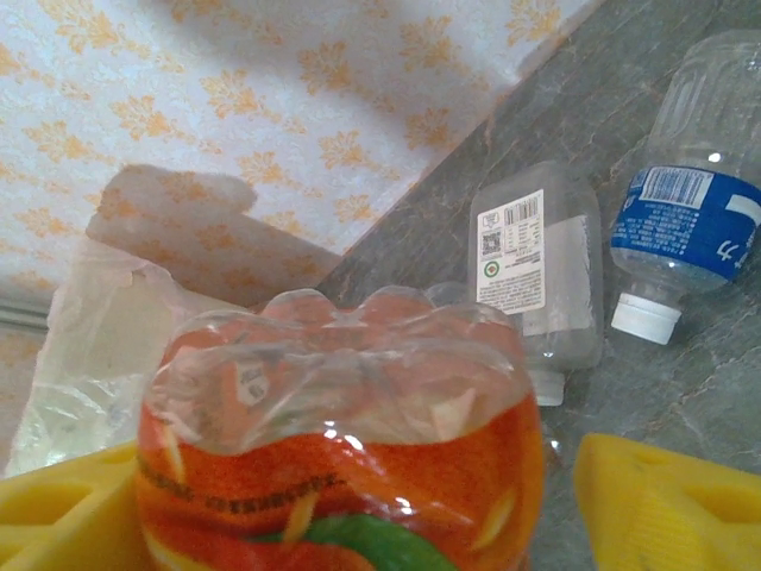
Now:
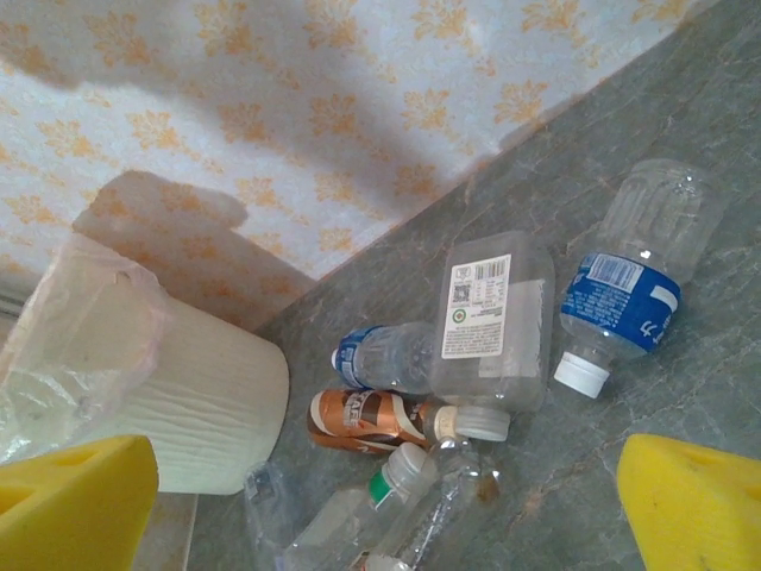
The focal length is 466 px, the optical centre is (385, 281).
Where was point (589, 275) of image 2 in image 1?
[642, 196]
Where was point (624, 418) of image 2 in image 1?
[705, 363]
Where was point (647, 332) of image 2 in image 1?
[726, 255]
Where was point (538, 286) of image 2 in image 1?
[580, 221]
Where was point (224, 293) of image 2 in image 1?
[250, 281]
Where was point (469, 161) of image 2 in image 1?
[485, 97]
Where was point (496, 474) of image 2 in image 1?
[555, 444]
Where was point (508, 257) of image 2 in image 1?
[540, 193]
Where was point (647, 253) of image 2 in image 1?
[716, 156]
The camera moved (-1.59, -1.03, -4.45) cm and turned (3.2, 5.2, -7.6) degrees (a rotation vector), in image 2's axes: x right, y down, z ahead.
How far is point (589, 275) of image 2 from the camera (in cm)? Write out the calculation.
Same point in image 1: (642, 196)
Lens distortion: small
Without the rotation = (642, 196) rotated by (-3.2, -5.2, 7.6) degrees = (595, 256)
Disparity in y = 256 - 275 = -19 px
Pixels from centre = 256 - 281 = -25 px
Depth = (focal length × move down - pixels from centre × move ahead) / disparity = (466 × (-1.03) - (-25) × (-4.45)) / (-19) = (-479.98 - 111.25) / (-19) = -591.23 / (-19) = 31.1 cm
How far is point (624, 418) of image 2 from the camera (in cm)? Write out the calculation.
Same point in image 1: (705, 363)
Lens distortion: small
Without the rotation = (705, 363) rotated by (-3.2, -5.2, 7.6) degrees = (636, 422)
Disparity in x = 636 - 624 = 12 px
Pixels from centre = 636 - 385 = 251 px
Depth = (focal length × move right - pixels from centre × move ahead) / disparity = (466 × (-1.59) - 251 × (-4.45)) / 12 = (-740.94 - (-1116.95)) / 12 = 376.01 / 12 = 31.3 cm
